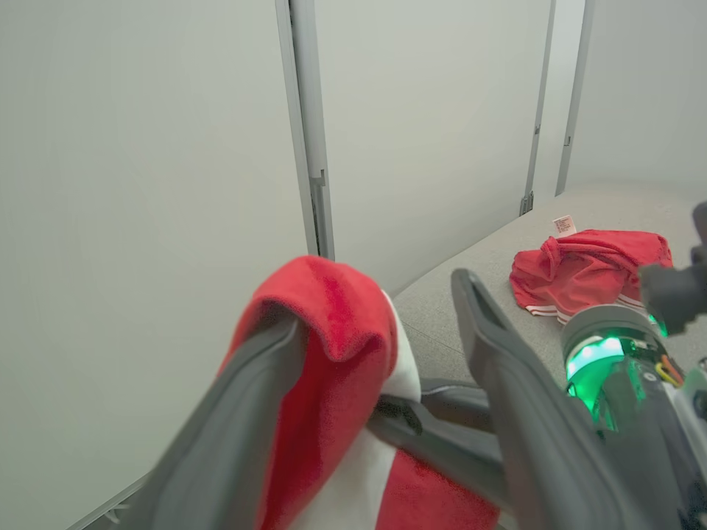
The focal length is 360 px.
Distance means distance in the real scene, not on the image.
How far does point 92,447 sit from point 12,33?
56.2cm

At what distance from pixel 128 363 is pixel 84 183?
27.5 centimetres

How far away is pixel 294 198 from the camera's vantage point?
0.714 metres

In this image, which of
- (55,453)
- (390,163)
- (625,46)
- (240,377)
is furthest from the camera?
(625,46)

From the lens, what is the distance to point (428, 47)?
826mm

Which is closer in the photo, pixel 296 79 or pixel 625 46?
pixel 296 79

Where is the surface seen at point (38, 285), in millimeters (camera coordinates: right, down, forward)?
(-394, 26, 481)

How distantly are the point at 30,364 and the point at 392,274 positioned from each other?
746 millimetres

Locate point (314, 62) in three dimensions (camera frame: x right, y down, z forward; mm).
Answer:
(-70, -371, 653)

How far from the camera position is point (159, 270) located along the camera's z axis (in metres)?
0.579

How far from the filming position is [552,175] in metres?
1.422

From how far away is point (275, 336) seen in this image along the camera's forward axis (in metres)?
0.087

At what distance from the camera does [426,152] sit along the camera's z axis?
0.946 meters

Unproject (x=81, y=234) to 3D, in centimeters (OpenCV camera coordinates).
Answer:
(-35.3, -4.0, 49.8)

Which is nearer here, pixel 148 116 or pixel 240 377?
pixel 240 377

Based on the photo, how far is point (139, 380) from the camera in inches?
23.82

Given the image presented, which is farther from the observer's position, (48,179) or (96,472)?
(96,472)

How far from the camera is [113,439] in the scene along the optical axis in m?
0.603

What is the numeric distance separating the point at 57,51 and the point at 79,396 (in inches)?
17.96

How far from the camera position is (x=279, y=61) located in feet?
2.003

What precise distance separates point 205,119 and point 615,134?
1.330 metres

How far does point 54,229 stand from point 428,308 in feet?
1.648

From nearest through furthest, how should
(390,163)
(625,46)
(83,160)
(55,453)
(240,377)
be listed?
1. (240,377)
2. (83,160)
3. (55,453)
4. (390,163)
5. (625,46)
